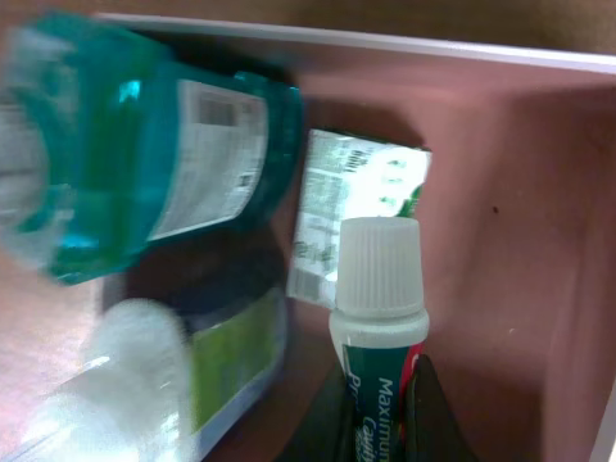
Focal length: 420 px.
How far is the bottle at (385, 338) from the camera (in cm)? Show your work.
Actual span: about 1.8 cm
Edges: (333, 338), (424, 338)
Span in pixels = 424 - 333 = 91 px
Depth = focal length * actual span / span in pixels = 420 * 1.8 / 91 = 8.3 cm
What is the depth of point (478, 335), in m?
0.219
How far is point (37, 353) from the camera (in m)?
0.324
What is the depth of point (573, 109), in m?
0.186
